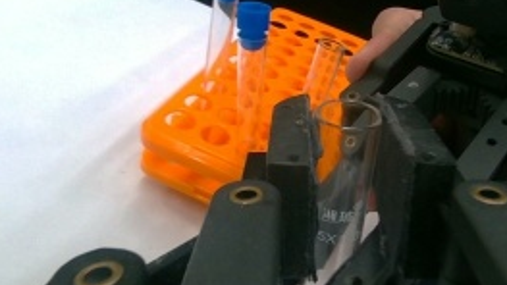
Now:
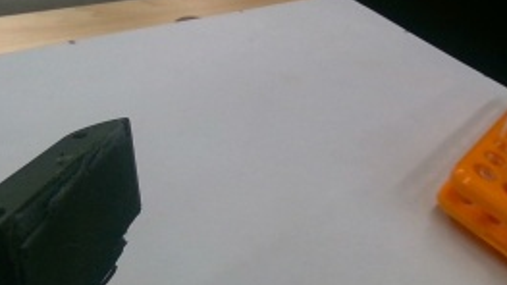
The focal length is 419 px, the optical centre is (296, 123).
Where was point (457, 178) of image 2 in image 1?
[148, 136]
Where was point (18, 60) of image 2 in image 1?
out of view
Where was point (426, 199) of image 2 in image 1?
[138, 167]
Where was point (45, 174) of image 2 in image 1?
on the gripper
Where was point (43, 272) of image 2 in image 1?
on the gripper
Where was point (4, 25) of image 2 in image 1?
out of view
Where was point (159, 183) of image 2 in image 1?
out of view
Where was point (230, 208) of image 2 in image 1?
out of view
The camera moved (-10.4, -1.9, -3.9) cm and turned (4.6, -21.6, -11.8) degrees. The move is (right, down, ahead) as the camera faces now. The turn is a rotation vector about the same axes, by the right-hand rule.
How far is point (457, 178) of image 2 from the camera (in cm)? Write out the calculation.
Same point in image 1: (148, 136)
Lens distortion: small
With the camera's turn undone = (148, 136) rotated by (-4.6, 21.6, 11.8) degrees = (308, 155)
Shift in x = 308 - 457 = -149 px
Pixels from centre = 308 - 296 = 12 px
Depth = (focal length * move right - pixels from centre * move ahead) / shift = (419 * (-10.4) - 12 * (-3.9)) / (-149) = (-4357.6 - (-46.8)) / (-149) = -4310.8 / (-149) = 28.9 cm
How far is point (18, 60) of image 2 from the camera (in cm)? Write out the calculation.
Same point in image 1: out of view, so can't triangulate
Depth ~ 34.1 cm
